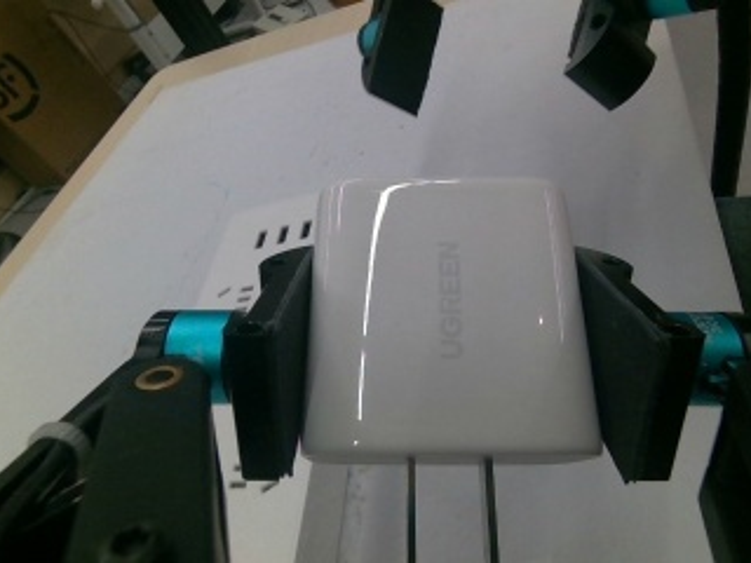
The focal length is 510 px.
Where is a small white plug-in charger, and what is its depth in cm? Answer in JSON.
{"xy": [451, 369], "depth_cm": 8.6}
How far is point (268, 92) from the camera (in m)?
0.486
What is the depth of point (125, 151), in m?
0.524
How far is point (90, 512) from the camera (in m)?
0.048
